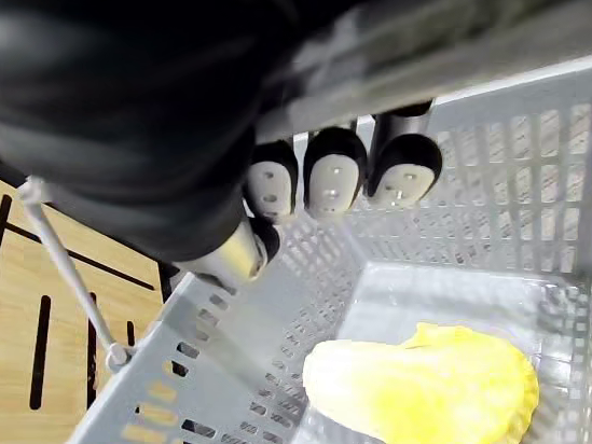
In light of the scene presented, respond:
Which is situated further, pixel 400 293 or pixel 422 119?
pixel 400 293

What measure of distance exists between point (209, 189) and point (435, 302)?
12.32 inches

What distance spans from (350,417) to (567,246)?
0.695ft

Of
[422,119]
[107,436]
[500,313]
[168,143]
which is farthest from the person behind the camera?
[500,313]

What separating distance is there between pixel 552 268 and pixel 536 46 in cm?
29.9

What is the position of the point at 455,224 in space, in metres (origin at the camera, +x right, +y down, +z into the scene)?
(0.137, 0.002, 0.291)

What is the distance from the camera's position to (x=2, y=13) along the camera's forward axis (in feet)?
0.122

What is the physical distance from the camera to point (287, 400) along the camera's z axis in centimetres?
30.0

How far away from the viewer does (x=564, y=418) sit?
0.227 metres

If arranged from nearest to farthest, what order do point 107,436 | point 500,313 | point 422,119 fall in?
point 422,119, point 107,436, point 500,313

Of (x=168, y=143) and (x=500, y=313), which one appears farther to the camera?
(x=500, y=313)

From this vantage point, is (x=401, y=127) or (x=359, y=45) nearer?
(x=359, y=45)

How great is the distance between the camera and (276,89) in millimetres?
64

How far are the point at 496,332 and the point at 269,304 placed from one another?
0.193 metres

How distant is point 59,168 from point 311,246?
277mm

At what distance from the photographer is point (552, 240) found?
0.262 metres

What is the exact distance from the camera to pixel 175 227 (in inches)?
2.75

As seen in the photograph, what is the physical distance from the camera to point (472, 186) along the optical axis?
0.253 m

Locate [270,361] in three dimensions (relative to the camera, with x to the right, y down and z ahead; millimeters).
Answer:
(-23, 124, 285)

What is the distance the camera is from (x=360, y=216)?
0.338 m

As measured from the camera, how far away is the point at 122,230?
69 mm

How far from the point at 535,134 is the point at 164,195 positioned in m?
0.226

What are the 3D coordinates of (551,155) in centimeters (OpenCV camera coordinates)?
(15.7, -4.1, 21.2)
